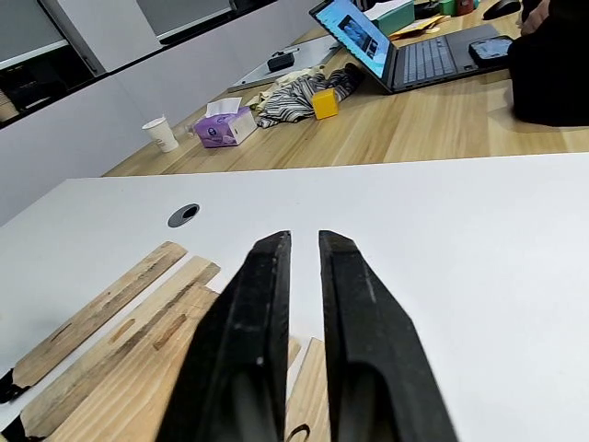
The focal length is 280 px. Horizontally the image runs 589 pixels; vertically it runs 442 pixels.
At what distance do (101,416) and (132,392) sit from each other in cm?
3.0

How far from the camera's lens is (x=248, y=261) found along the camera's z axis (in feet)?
0.245

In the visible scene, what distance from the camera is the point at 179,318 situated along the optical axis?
28.9cm

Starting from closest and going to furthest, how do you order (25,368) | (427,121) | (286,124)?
(25,368) < (427,121) < (286,124)

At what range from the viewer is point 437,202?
31.9 cm

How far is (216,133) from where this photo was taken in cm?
68.9

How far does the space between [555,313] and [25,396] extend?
1.643 ft

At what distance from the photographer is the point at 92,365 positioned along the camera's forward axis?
0.285m

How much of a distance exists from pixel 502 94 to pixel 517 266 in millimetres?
360

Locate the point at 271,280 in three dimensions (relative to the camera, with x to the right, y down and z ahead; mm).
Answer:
(-7, 12, 67)

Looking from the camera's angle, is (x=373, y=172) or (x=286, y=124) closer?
(x=373, y=172)

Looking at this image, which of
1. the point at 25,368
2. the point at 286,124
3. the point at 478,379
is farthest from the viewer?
the point at 286,124

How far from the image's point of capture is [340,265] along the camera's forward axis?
0.236 feet

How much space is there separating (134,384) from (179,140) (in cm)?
83.3

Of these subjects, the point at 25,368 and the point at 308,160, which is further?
the point at 308,160

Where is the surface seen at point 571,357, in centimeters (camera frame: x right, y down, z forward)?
(17.4, 8.1, 17.6)

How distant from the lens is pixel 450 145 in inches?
15.66

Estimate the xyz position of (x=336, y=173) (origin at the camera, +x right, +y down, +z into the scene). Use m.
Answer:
(0.056, -0.088, 0.425)

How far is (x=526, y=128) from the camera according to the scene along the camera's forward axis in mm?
372

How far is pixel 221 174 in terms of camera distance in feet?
1.837

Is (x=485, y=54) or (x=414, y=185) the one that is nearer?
(x=414, y=185)

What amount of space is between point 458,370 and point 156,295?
311 mm

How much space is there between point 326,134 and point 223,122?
262 mm
